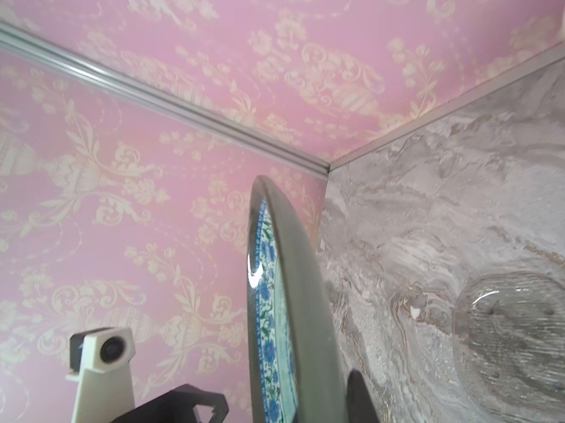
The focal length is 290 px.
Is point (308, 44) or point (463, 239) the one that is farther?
point (308, 44)

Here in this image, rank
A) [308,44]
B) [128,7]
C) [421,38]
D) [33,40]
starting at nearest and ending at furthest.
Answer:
1. [421,38]
2. [308,44]
3. [128,7]
4. [33,40]

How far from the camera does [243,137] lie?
81.5cm

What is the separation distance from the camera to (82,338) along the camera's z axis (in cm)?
28.6

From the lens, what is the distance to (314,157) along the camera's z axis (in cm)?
87.0

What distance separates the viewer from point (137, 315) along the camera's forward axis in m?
0.71

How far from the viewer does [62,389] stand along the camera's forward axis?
0.65 m

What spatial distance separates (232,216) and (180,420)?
537mm

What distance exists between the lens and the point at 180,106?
0.76 meters

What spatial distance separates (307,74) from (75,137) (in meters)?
0.51

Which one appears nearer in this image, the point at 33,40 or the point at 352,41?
the point at 352,41

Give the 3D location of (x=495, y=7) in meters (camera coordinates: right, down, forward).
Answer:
(0.257, -0.232, 0.319)

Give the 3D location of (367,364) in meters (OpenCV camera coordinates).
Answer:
(0.152, 0.255, 0.486)

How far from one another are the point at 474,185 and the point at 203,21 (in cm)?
48.2

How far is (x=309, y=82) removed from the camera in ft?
1.84

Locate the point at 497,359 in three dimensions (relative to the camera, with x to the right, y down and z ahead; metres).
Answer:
(0.248, 0.160, 0.291)

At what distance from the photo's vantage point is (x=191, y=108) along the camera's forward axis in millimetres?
771

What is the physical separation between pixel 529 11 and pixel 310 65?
317mm

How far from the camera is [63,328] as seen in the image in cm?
66.3

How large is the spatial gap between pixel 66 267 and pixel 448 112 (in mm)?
792

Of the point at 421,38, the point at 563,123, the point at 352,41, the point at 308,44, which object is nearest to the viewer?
the point at 563,123

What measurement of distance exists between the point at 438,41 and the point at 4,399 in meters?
0.94

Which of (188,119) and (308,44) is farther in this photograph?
(188,119)
